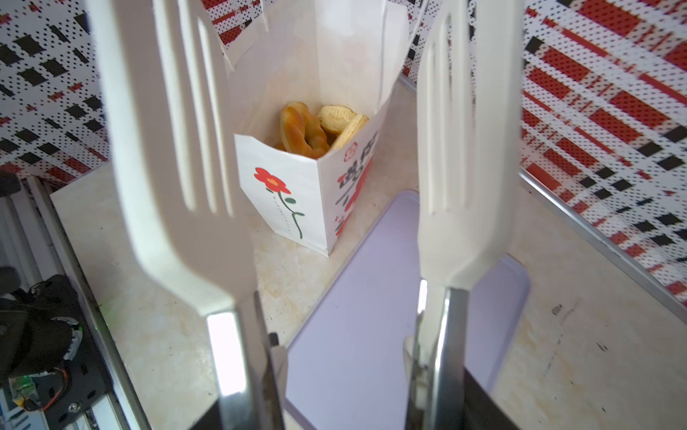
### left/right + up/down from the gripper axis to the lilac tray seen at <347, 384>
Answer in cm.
It's 0.1 centimeters right and 27.7 centimeters down in the gripper's frame.

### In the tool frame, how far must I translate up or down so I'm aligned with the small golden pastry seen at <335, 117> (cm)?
Move 3.8 centimeters up.

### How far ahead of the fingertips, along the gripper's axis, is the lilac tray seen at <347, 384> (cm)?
Around 14.2 centimeters to go.

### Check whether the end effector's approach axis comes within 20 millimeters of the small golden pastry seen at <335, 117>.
no

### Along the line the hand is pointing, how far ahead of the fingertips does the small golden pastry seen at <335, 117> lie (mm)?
Around 344 millimeters to go.

